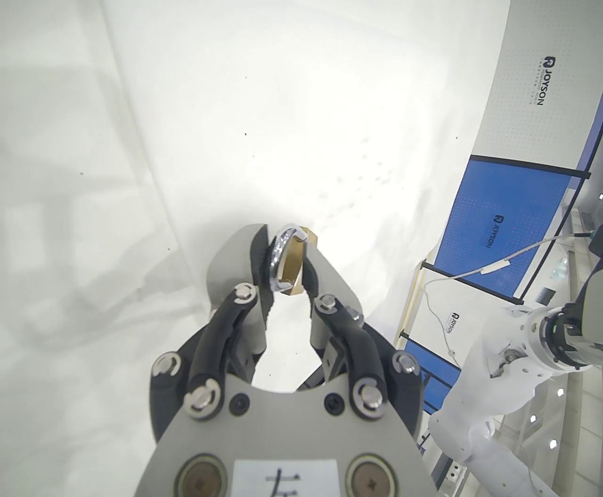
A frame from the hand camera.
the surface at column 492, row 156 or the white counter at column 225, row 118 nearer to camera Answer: the white counter at column 225, row 118
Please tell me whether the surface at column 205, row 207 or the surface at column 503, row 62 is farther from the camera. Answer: the surface at column 503, row 62
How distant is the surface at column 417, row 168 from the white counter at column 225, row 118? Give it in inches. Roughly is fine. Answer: 10 inches
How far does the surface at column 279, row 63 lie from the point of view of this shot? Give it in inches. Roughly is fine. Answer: 4 inches
